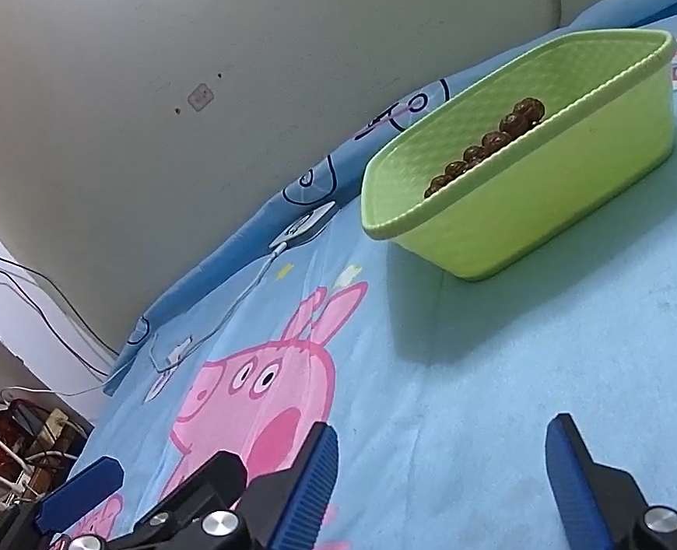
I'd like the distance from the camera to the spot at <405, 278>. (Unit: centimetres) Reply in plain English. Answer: In this image, the depth of the spot at <405, 278> is roughly 27.6 centimeters.
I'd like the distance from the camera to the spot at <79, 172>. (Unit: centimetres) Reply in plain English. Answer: In this image, the depth of the spot at <79, 172> is roughly 64.2 centimeters.
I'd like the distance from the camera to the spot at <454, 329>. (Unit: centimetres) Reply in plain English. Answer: In this image, the depth of the spot at <454, 329> is roughly 20.5 centimeters.
